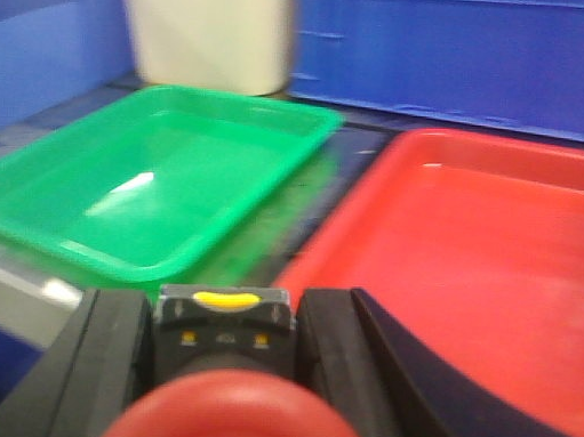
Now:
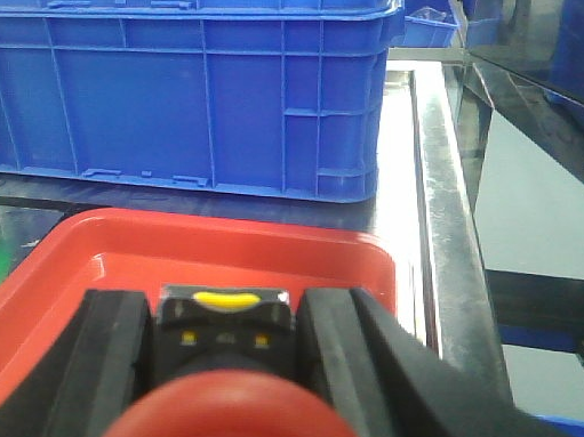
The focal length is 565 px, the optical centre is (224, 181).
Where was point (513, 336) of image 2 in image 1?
out of view
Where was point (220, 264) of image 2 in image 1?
[550, 185]
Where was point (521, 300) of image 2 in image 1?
out of view
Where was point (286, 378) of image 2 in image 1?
moved
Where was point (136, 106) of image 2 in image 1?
[468, 51]
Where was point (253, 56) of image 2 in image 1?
out of view
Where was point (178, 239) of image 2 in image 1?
[514, 159]
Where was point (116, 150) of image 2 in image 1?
[435, 89]
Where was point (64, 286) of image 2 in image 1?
[412, 181]
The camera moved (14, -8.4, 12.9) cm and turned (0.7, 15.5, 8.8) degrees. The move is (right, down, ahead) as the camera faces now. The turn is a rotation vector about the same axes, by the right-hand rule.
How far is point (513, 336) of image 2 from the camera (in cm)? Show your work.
Match in image 1: out of view, so can't triangulate
Estimated depth ≈ 85.2 cm
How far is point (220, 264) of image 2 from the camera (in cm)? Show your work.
Match in image 1: (550, 185)
Lens distortion: small
Without the rotation = (550, 185) rotated by (-0.7, -15.5, -8.8) degrees = (368, 157)
Parallax in x = 368 - 220 = 148 px
Pixels from centre = 368 - 224 = 144 px
Depth = (focal length * move right - pixels from centre * move ahead) / parallax = (565 * 14 - 144 * 12.9) / 148 = (7910 - 1857.6) / 148 = 6052.4 / 148 = 40.9 cm
